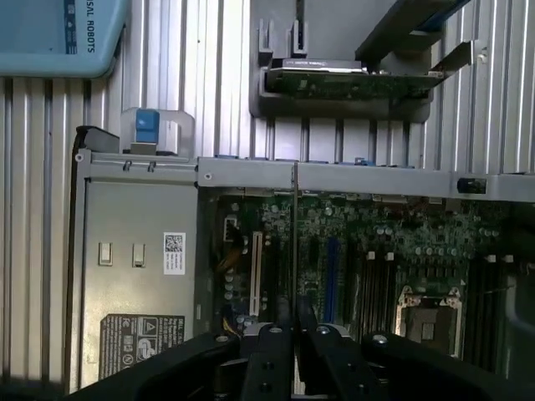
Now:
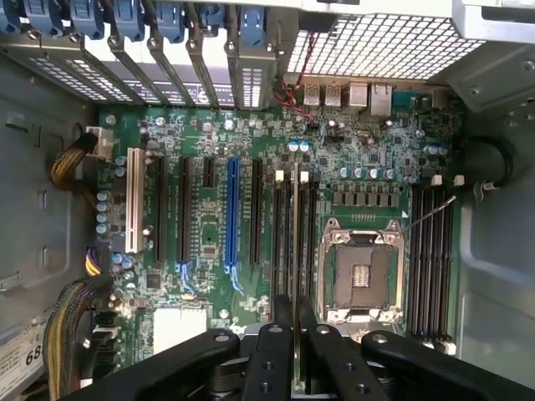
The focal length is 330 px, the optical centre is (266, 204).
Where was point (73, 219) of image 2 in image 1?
[212, 290]
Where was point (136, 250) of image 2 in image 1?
[258, 313]
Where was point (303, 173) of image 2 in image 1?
[389, 253]
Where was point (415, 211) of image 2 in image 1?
[471, 281]
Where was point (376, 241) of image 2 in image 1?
[440, 304]
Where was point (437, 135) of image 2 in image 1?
[490, 220]
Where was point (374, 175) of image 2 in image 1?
[441, 254]
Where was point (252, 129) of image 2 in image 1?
[347, 214]
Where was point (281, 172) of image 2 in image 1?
[372, 253]
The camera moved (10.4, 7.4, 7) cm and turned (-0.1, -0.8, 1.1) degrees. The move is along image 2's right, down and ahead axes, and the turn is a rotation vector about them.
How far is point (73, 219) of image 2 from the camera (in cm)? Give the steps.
Same point in image 1: (212, 290)
Lens distortion: small
Without the rotation = (212, 290) rotated by (0.1, 0.8, -1.1) degrees = (218, 290)
Disparity in x = 218 - 73 = 145 px
Pixels from centre = 218 - 266 = -48 px
Depth = (focal length · move right - pixels from centre · move ahead) / disparity = (330 · 10.4 - (-48) · 7) / 145 = (3432 - (-336)) / 145 = 3768 / 145 = 26.0 cm
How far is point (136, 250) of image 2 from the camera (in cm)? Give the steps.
Same point in image 1: (258, 313)
Lens distortion: small
Without the rotation = (258, 313) rotated by (0.1, 0.8, -1.1) degrees = (265, 312)
Disparity in x = 265 - 136 = 129 px
Pixels from centre = 265 - 266 = -1 px
Depth = (focal length · move right - pixels from centre · move ahead) / disparity = (330 · 10.4 - (-1) · 7) / 129 = (3432 - (-7)) / 129 = 3439 / 129 = 26.7 cm
